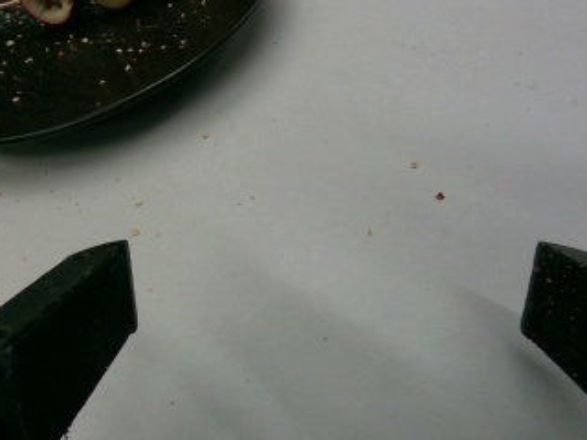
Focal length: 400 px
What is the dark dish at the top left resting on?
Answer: A white or pale grey surface.
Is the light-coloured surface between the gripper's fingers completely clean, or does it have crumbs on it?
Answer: It has small crumbs and specks scattered on it.
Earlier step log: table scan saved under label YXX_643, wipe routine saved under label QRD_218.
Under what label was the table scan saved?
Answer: The table scan was saved under label YXX_643.
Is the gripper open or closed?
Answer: It is open.
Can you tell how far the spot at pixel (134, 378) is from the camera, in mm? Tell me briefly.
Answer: Somewhere near 115mm.
